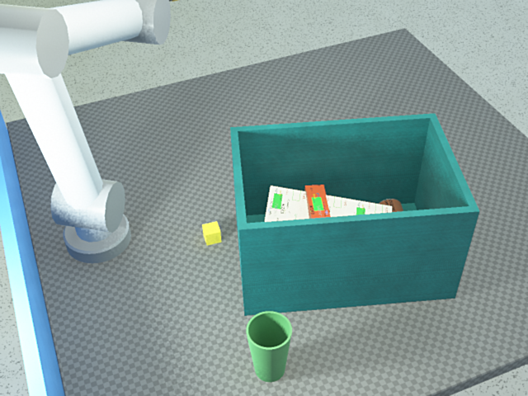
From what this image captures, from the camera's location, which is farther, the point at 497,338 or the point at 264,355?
the point at 497,338

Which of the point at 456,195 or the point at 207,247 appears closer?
the point at 456,195

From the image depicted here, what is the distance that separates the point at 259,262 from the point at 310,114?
61.7 centimetres

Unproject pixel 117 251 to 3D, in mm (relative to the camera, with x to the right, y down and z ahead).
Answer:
(-280, 102, 1296)

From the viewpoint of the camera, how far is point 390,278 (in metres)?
1.163

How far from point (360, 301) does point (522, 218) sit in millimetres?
409

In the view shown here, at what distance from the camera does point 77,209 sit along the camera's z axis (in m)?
1.223

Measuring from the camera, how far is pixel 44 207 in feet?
4.625

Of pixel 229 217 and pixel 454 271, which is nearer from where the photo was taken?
pixel 454 271

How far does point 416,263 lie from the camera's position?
1142 mm

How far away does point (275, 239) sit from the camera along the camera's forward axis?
1.071 meters

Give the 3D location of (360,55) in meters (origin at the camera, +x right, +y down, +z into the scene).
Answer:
(0.257, -0.380, 1.812)

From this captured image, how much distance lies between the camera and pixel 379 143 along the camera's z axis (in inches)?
50.25

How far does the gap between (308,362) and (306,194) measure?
12.72 inches

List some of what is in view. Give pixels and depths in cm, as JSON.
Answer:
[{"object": "block", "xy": [211, 233], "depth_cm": 130.5}]

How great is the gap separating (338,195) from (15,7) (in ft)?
2.301

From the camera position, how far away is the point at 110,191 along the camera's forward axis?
4.037 feet

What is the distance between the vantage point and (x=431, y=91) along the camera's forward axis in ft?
5.535
